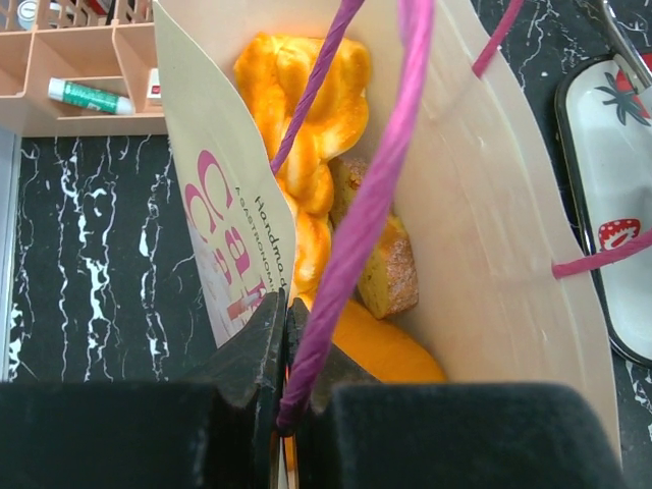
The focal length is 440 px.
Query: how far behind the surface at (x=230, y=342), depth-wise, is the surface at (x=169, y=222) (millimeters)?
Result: 328
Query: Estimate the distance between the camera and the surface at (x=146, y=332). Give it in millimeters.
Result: 410
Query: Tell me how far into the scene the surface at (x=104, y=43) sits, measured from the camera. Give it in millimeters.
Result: 382
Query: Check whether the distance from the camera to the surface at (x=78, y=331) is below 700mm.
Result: yes
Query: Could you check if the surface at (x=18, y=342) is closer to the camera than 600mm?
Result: yes
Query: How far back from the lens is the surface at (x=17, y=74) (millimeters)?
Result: 436
